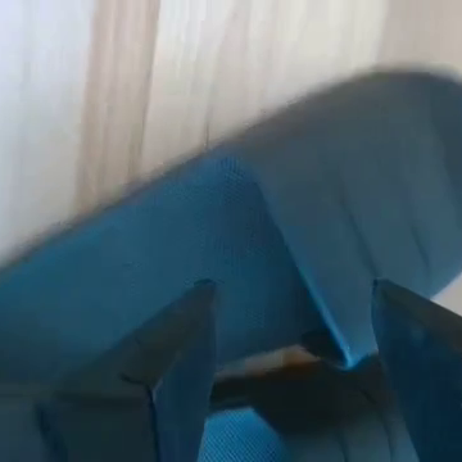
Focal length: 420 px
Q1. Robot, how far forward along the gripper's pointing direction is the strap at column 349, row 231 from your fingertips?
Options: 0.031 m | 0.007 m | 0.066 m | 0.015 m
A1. 0.031 m

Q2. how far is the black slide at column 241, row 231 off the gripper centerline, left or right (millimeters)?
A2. 19 mm left

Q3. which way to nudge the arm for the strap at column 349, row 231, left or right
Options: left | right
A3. right

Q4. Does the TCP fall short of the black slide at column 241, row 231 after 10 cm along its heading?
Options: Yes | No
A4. No

